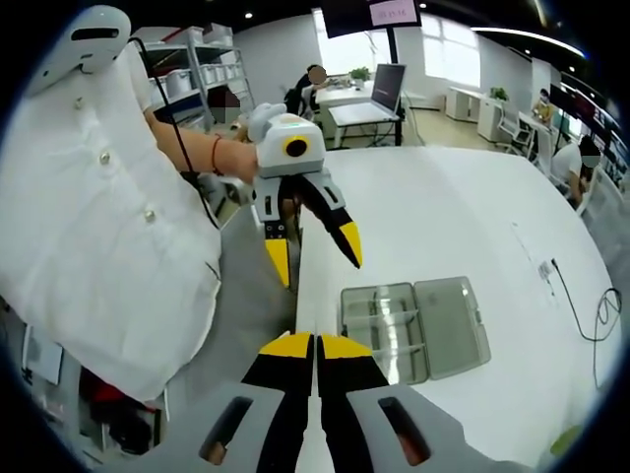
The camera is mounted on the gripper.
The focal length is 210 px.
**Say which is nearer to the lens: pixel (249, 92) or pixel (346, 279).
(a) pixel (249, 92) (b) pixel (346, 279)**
b

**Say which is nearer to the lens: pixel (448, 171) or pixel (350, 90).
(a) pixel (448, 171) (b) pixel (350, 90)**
a

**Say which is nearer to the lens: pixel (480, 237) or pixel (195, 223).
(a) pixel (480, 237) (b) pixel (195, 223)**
b

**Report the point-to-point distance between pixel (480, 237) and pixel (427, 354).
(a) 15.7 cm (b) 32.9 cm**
b

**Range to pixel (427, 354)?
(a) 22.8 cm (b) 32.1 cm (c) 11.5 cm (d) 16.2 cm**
a

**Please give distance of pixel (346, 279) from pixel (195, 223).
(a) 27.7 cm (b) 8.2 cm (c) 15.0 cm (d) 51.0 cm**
a

